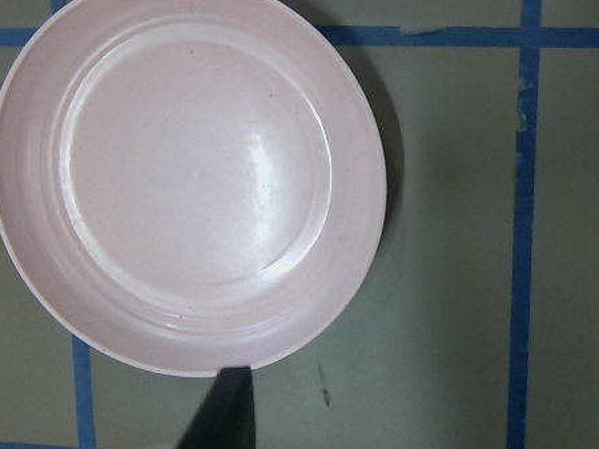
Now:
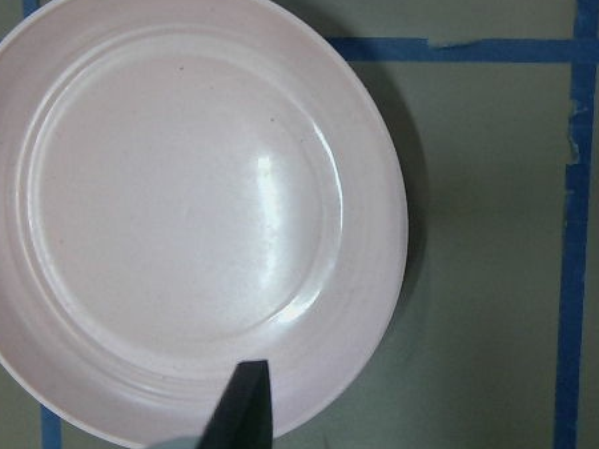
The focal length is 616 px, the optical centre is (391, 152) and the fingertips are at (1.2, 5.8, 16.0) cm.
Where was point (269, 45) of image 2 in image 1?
[267, 33]
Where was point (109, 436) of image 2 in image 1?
[136, 362]
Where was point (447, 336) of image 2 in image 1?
[421, 276]
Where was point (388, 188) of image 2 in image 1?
[369, 153]
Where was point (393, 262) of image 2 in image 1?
[374, 214]
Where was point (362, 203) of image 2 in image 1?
[348, 165]
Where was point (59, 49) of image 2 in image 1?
[86, 37]
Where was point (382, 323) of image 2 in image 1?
[365, 265]
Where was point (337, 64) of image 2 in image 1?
[325, 48]
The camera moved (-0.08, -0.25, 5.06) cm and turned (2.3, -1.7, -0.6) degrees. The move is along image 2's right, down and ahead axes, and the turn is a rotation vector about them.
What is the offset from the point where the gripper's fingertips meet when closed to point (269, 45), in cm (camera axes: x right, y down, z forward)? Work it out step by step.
Same point in image 1: (267, 33)
Lens distortion: small
With the camera's turn undone = (267, 33) rotated by (-2.3, 1.7, 0.6) degrees = (288, 58)
Shift in x = 288 - 269 = 19 px
Pixels from centre = 288 - 391 = -103 px
Depth = (focal length * move right - pixels from centre * move ahead) / shift = (616 * (-0.08) - (-103) * 5.06) / 19 = (-49.28 - (-521.18)) / 19 = 471.9 / 19 = 24.8 cm
Right of the camera = (x - centre x) * depth / focal length = (269 - 391) * 24.8 / 616 = -4.9 cm
Down from the camera = (y - centre y) * depth / focal length = (45 - 152) * 24.8 / 616 = -4.3 cm
From the fingertips = (right, down, depth) - fingertips = (-4.9, -4.3, 24.8) - (1.2, 5.8, 16.0) = (-6.1, -10.1, 8.8) cm
If I closed now, would that point be between the fingertips? no
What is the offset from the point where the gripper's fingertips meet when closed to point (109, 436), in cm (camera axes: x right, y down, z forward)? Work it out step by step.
Same point in image 1: (136, 362)
Lens distortion: small
With the camera's turn undone = (136, 362) rotated by (-2.3, 1.7, 0.6) degrees = (151, 385)
Shift in y = 385 - 436 = -51 px
Pixels from centre = 385 - 152 = 233 px
Depth = (focal length * move down - pixels from centre * move ahead) / shift = (616 * (-0.25) - 233 * 5.06) / (-51) = (-154 - 1178.98) / (-51) = -1332.98 / (-51) = 26.1 cm
Right of the camera = (x - centre x) * depth / focal length = (109 - 391) * 26.1 / 616 = -11.9 cm
Down from the camera = (y - centre y) * depth / focal length = (436 - 152) * 26.1 / 616 = 12.0 cm
From the fingertips = (right, down, depth) - fingertips = (-11.9, 12.0, 26.1) - (1.2, 5.8, 16.0) = (-13.1, 6.2, 10.1) cm
If I closed now, would that point be between the fingertips? no
